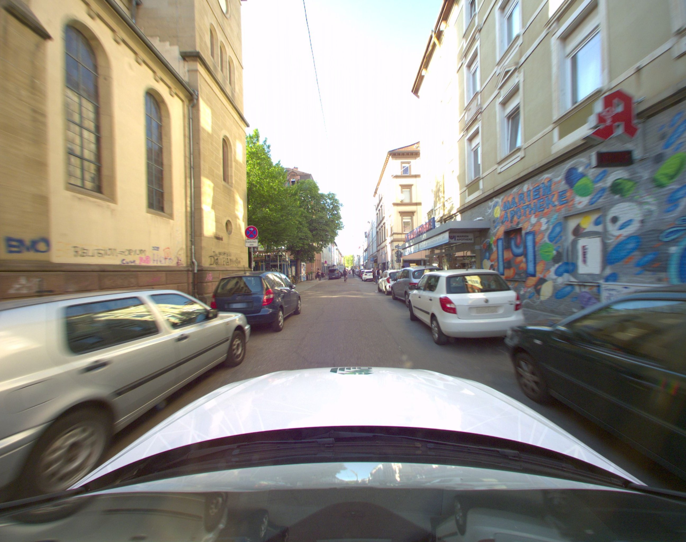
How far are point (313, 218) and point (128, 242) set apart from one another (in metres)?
20.2

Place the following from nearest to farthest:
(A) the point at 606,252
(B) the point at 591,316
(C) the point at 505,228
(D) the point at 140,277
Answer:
(B) the point at 591,316 < (A) the point at 606,252 < (D) the point at 140,277 < (C) the point at 505,228

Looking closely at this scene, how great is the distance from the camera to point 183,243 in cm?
1046

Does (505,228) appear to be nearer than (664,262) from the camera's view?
No

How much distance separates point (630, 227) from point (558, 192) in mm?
2130

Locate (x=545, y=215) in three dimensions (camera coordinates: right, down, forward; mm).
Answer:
(5752, -1560, 7453)

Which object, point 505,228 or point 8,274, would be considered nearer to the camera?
point 8,274

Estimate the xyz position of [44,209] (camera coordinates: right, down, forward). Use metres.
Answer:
(-6.25, -1.21, 5.28)

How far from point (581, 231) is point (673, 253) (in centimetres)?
203

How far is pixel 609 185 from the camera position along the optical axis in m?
5.59

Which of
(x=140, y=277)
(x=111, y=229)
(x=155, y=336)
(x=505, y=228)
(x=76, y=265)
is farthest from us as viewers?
(x=505, y=228)

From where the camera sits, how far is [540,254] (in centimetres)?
765

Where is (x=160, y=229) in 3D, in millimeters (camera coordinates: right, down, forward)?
(-6715, -1403, 9214)

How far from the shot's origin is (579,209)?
636cm

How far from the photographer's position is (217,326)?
3800 millimetres

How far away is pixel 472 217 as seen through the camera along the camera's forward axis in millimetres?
11889

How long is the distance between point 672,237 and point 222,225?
14610 millimetres

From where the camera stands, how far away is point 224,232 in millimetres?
12913

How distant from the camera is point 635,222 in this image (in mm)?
5133

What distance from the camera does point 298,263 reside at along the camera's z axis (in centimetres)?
3210

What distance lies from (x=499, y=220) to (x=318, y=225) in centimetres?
2047

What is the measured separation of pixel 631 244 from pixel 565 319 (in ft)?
15.4

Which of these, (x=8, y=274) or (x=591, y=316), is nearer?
(x=591, y=316)
